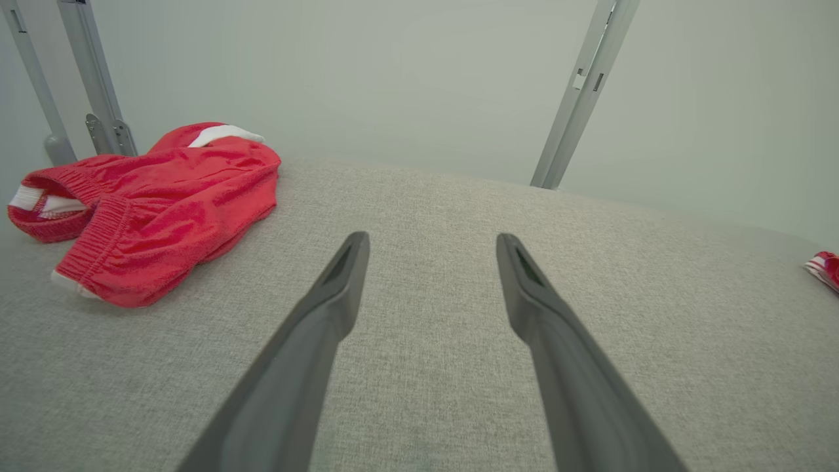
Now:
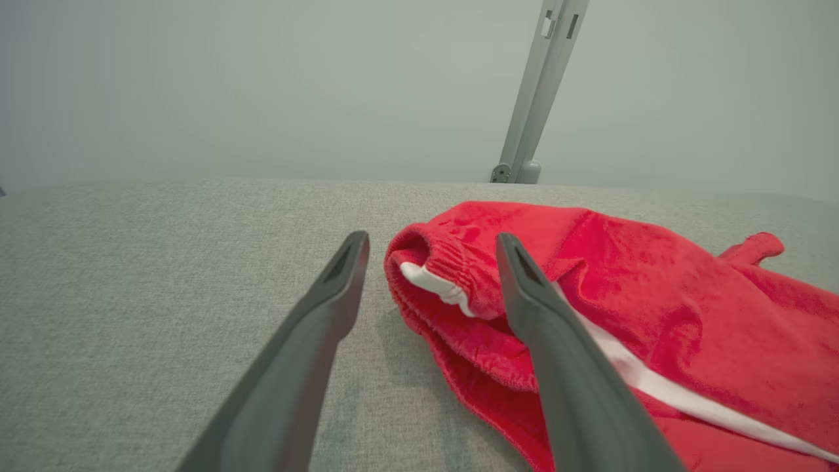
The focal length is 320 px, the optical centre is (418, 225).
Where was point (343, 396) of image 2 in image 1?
[432, 249]
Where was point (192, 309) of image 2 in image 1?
[343, 204]
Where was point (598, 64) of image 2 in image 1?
[620, 110]
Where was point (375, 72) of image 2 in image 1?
[442, 99]
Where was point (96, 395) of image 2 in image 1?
[299, 228]
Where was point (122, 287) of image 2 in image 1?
[299, 190]
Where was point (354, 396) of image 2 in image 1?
[438, 250]
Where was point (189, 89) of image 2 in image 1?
[303, 97]
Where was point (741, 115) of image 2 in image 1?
[748, 164]
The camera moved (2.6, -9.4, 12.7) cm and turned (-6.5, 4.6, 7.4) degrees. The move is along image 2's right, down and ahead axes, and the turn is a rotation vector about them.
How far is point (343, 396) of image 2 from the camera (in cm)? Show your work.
In image 1: (432, 249)
Lens distortion: small
With the camera's turn undone = (432, 249) rotated by (6.5, -4.6, -7.4) degrees = (407, 212)
Disparity in y = 212 - 396 = -184 px
Pixels from centre = 212 - 225 = -13 px
Depth = (focal length × move down - pixels from centre × move ahead) / disparity = (320 × (-9.4) - (-13) × 12.7) / (-184) = (-3008 - (-165.1)) / (-184) = -2842.9 / (-184) = 15.5 cm
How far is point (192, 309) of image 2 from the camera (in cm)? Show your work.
In image 1: (343, 204)
Lens distortion: small
With the camera's turn undone = (343, 204) rotated by (6.5, -4.6, -7.4) degrees = (310, 178)
Disparity in y = 178 - 309 = -131 px
Pixels from centre = 178 - 225 = -47 px
Depth = (focal length × move down - pixels from centre × move ahead) / disparity = (320 × (-9.4) - (-47) × 12.7) / (-131) = (-3008 - (-596.9)) / (-131) = -2411.1 / (-131) = 18.4 cm
